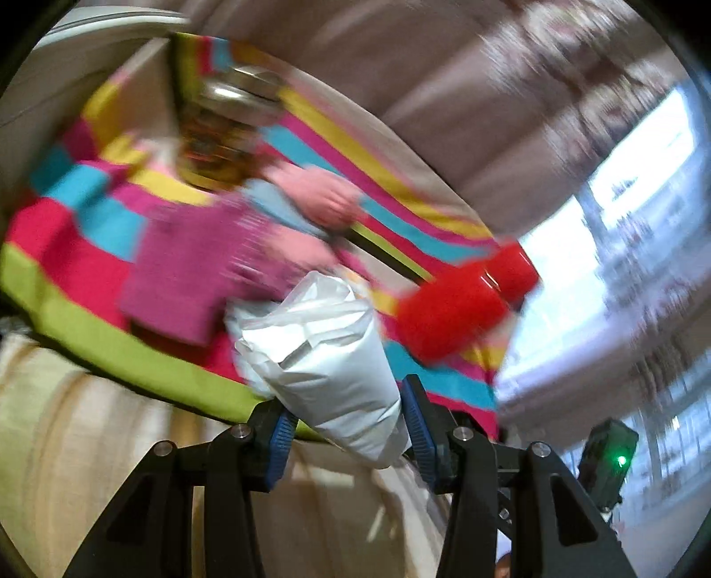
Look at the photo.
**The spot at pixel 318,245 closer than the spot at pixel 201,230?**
no

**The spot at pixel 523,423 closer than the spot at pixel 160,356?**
no

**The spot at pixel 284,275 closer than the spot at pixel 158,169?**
yes

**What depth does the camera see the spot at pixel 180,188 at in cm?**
Depth: 28.0 centimeters.

